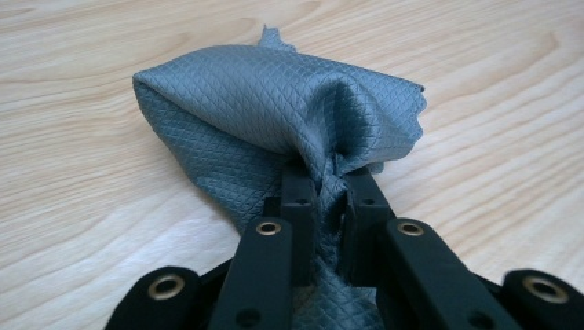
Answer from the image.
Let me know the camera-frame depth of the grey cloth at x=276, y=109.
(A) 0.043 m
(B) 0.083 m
(B) 0.083 m

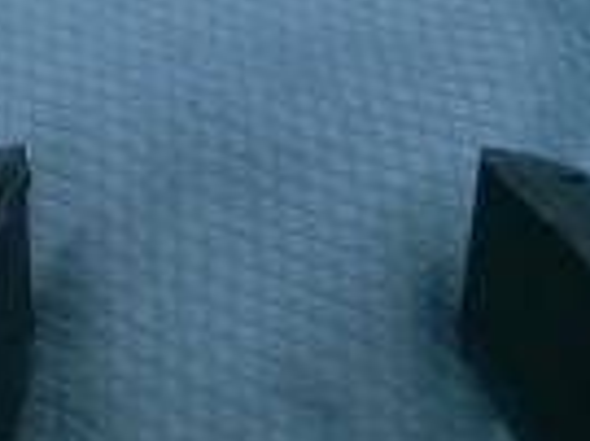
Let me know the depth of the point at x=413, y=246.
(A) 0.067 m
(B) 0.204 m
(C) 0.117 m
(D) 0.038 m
(C) 0.117 m

